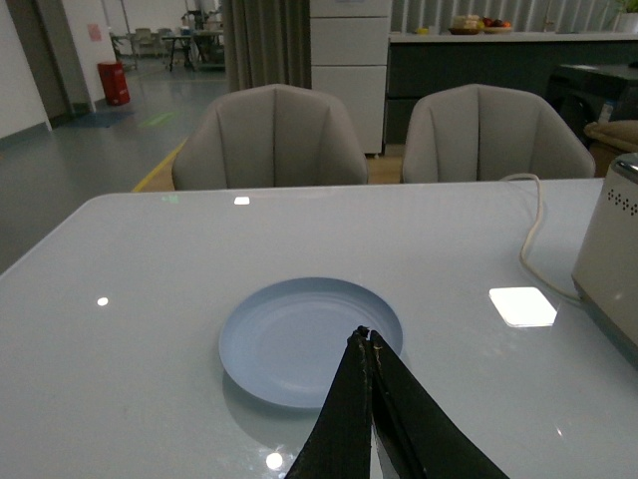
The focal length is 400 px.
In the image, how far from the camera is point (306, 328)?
18.43 inches

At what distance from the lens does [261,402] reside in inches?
15.01

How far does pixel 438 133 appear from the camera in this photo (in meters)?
0.989

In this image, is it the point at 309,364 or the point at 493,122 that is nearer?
the point at 309,364

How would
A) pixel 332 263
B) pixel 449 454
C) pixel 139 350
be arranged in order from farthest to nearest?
pixel 332 263, pixel 139 350, pixel 449 454

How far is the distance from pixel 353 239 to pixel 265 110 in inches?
20.34

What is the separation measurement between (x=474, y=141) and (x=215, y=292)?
800 millimetres

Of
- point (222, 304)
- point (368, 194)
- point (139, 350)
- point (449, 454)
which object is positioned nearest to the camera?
point (449, 454)

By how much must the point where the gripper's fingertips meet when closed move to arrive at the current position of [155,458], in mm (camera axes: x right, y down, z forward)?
(-150, 161, 236)

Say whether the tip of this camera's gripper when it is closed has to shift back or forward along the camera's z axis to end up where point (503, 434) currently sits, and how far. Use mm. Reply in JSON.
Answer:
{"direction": "forward", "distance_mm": 251}

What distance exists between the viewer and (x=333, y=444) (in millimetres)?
64

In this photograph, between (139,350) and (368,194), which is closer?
(139,350)

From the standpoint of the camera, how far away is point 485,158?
1032mm

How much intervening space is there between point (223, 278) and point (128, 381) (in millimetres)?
194

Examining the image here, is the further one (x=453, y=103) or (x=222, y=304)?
(x=453, y=103)

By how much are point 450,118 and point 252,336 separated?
797 millimetres

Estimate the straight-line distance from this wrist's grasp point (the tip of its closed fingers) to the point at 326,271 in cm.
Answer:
47.4

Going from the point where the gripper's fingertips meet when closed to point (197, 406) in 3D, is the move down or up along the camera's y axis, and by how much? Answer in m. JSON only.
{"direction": "down", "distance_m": 0.134}

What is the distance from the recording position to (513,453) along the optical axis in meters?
0.338

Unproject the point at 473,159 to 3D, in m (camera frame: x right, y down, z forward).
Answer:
(0.399, -0.224, 1.031)

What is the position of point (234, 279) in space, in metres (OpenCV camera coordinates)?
(-0.120, 0.049, 0.564)

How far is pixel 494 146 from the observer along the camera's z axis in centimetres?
101.9

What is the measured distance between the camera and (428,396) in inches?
2.98

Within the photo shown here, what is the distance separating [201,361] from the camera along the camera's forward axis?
0.429 m

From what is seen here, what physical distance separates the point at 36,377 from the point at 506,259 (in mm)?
618

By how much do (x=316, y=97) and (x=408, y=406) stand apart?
100.5cm

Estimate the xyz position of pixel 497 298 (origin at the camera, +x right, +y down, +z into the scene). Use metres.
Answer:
(0.231, 0.069, 0.513)
